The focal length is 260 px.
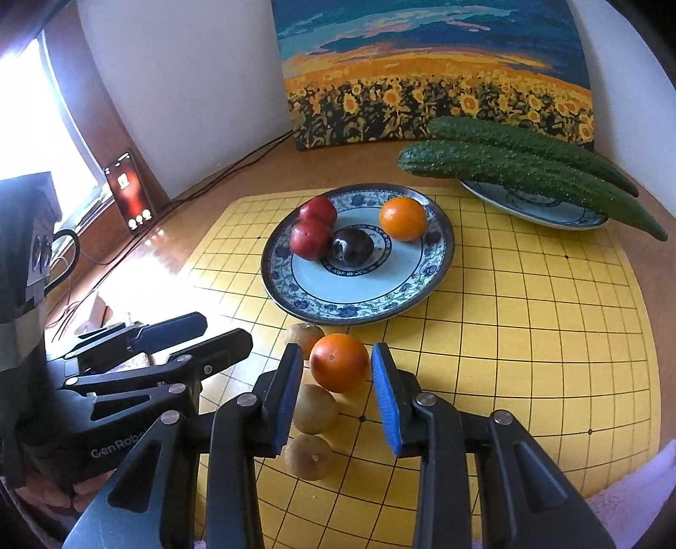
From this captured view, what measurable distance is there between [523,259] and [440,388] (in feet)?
0.384

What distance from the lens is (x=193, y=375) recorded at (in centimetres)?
9.9

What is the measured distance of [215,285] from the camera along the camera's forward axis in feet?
0.731

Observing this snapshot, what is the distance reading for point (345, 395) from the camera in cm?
13.8

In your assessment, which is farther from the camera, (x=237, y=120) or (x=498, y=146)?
(x=237, y=120)

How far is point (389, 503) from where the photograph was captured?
9.4 centimetres

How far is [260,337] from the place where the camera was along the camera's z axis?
0.176m

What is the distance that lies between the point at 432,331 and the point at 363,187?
0.151 m

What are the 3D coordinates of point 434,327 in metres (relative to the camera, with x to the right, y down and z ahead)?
(0.058, 0.026, 0.150)

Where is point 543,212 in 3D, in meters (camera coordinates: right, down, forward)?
(0.181, -0.064, 0.172)

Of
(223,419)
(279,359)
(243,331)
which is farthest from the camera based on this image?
(279,359)

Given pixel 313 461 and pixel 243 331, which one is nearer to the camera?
pixel 313 461

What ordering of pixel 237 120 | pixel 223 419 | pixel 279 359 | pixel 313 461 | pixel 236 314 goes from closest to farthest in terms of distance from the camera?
pixel 223 419 → pixel 313 461 → pixel 279 359 → pixel 236 314 → pixel 237 120

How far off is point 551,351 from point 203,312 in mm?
265

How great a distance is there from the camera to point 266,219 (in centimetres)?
26.9

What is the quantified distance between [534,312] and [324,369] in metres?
0.137

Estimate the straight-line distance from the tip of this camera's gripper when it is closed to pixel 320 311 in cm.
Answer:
4.3

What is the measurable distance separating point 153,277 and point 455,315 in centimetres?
34.1

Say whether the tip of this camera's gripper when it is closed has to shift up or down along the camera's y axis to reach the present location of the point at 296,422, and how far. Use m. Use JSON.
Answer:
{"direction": "down", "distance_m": 0.033}

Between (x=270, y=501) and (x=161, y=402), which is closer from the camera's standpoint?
(x=161, y=402)

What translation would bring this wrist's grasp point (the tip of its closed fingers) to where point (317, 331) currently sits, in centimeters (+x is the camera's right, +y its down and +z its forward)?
(-1.4, -1.0, 1.6)

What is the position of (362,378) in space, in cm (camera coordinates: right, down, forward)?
(1.1, 4.6, 12.2)

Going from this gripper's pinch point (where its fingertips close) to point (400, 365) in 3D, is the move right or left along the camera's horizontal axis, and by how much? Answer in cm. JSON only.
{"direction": "right", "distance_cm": 3.3}

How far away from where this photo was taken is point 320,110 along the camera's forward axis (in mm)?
334

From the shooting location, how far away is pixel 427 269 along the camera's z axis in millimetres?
167

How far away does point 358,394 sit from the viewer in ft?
0.447

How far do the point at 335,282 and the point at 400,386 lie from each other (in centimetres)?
10.8
